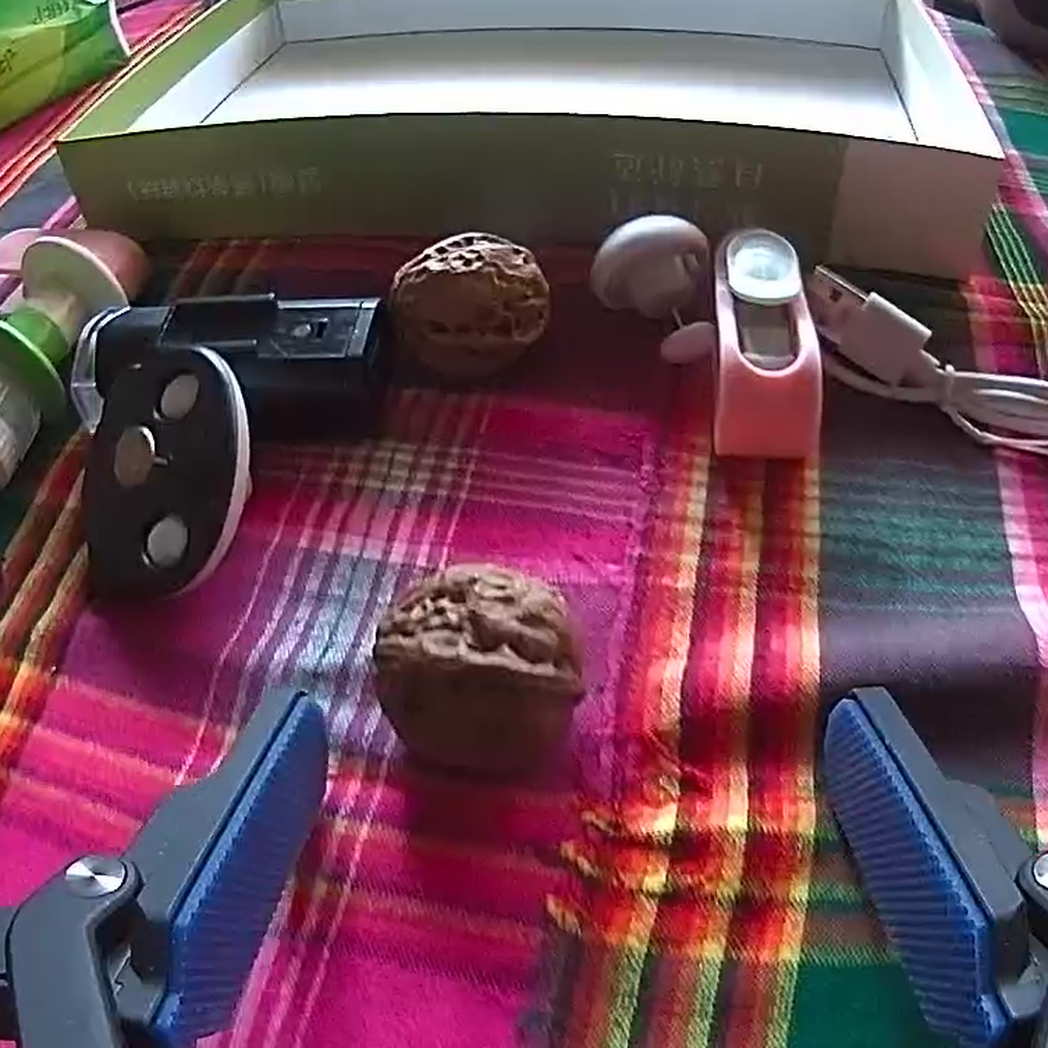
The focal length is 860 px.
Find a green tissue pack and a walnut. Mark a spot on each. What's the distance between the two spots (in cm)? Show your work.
Green tissue pack: at (14, 41), depth ~ 27.3 cm
Walnut: at (478, 656), depth ~ 10.9 cm
Offset in the image plane ~ 30.8 cm
Depth offset = 27.3 - 10.9 = 16.4 cm
Distance = sqrt(offset in the image plane**2 + depth offset**2) = sqrt(30.8**2 + 16.4**2) = 34.9 cm
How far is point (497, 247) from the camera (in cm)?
16.0
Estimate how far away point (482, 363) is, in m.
0.166
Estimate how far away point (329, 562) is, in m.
0.145
